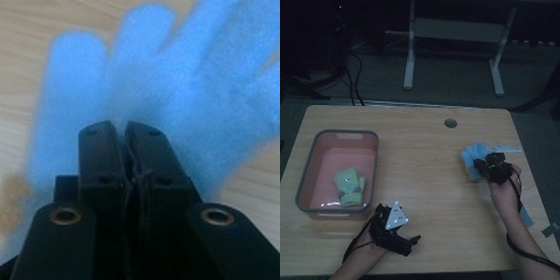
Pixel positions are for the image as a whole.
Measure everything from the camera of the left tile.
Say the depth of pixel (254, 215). 17.2 cm.
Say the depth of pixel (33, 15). 22.4 cm.
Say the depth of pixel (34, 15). 22.4 cm.
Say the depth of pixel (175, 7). 23.6 cm.
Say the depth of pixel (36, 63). 20.6 cm.
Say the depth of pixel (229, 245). 6.8 cm.
